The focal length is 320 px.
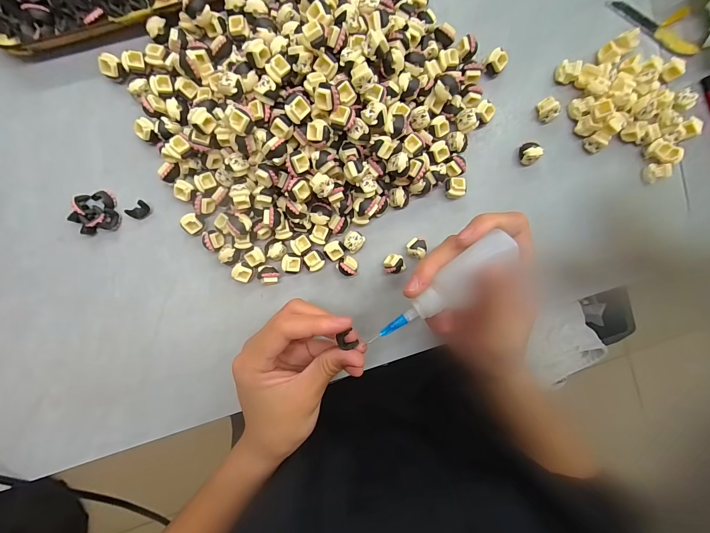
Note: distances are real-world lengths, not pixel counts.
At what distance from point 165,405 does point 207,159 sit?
207 mm

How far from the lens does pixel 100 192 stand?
0.240m

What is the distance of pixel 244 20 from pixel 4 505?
1.725 meters

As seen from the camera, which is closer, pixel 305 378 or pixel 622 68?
pixel 305 378

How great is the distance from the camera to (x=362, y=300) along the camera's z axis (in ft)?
0.873

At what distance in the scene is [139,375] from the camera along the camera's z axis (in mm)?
265

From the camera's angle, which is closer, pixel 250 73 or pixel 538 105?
pixel 250 73

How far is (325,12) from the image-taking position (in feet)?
0.641

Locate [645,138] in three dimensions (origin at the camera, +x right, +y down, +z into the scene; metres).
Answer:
(0.231, -0.101, 0.251)

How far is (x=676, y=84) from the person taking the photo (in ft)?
0.880

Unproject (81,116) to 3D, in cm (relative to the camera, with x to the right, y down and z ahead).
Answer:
(-20.5, -11.2, 23.8)

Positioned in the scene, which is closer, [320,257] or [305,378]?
[305,378]

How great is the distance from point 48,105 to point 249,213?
166mm

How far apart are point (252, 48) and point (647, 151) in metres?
0.307

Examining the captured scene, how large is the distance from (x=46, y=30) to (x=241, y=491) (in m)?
0.348

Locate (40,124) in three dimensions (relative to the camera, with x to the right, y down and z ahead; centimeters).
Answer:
(-23.5, -10.6, 23.6)

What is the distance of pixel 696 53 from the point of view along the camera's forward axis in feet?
0.836

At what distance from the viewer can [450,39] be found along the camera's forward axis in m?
0.231

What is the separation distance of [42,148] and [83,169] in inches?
1.24

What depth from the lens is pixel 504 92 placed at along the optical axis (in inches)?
9.87

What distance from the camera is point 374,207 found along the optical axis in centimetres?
23.2
